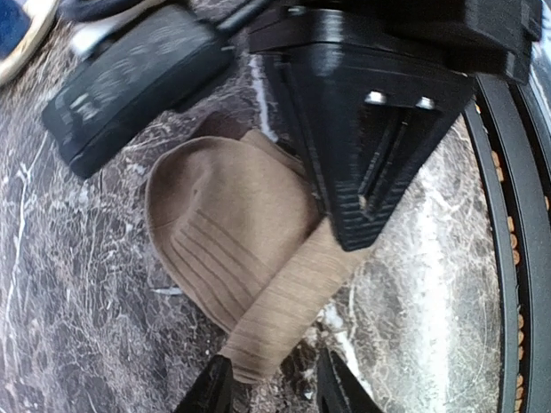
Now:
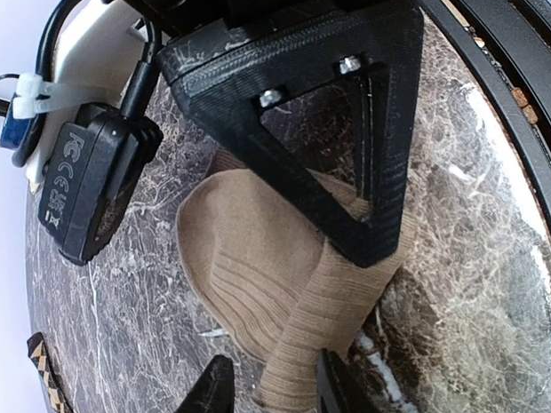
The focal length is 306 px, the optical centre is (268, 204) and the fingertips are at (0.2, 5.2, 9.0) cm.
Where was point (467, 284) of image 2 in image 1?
[429, 286]
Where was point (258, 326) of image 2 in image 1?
[223, 289]
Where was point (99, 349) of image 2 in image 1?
[13, 287]
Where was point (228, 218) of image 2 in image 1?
[215, 180]
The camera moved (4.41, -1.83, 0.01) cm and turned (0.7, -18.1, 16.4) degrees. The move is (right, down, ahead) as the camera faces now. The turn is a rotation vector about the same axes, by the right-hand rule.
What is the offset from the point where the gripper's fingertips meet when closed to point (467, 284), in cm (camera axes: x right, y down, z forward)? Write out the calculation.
In image 1: (429, 286)
Lens distortion: large, but it mostly cancels out here
Corrected for the turn = (429, 286) rotated by (-0.7, 18.1, -16.4) degrees = (608, 235)
Shift in x = 608 - 467 = 141 px
Pixels from centre = 608 - 268 = 340 px
Depth = (focal length * move right - pixels from centre * move ahead) / shift = (306 * 4.41 - 340 * 0.01) / 141 = (1349.46 - 3.4) / 141 = 1346.06 / 141 = 9.5 cm
Right of the camera ~ 7.4 cm
Down from the camera ~ 3.0 cm
Offset = (right, down, depth) - fingertips = (7.4, 3.0, 9.5) - (0.2, 5.2, 9.0) = (7.2, -2.2, 0.5) cm
Between the fingers? no
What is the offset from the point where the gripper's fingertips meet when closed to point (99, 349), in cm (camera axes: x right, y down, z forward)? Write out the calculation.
In image 1: (13, 287)
Lens distortion: too large to triangulate
Estimated depth ~ 24.2 cm
Right of the camera ~ -16.3 cm
Down from the camera ~ 14.0 cm
Offset = (right, down, depth) - fingertips = (-16.3, 14.0, 24.2) - (0.2, 5.2, 9.0) = (-16.5, 8.8, 15.2) cm
Between the fingers? no
